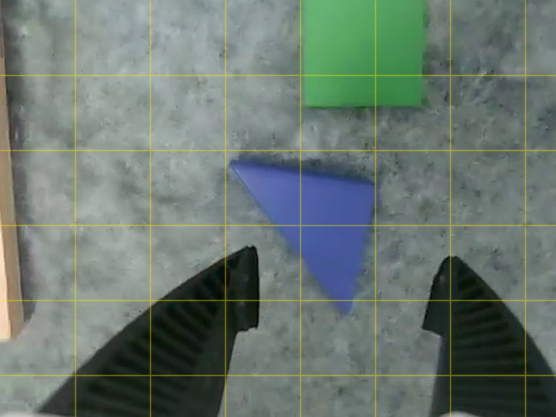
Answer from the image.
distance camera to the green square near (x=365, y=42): 152mm.
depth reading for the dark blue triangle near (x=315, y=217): 173mm.
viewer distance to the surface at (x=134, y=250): 185mm.
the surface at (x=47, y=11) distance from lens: 156mm.
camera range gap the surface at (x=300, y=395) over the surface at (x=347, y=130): 36mm.
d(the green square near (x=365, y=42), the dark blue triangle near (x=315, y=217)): 58mm.
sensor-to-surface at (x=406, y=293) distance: 192mm.
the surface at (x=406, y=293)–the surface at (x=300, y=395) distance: 58mm.
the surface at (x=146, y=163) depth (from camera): 174mm.
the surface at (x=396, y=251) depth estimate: 186mm.
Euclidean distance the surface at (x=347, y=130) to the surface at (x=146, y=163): 68mm.
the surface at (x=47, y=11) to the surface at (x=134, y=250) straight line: 83mm.
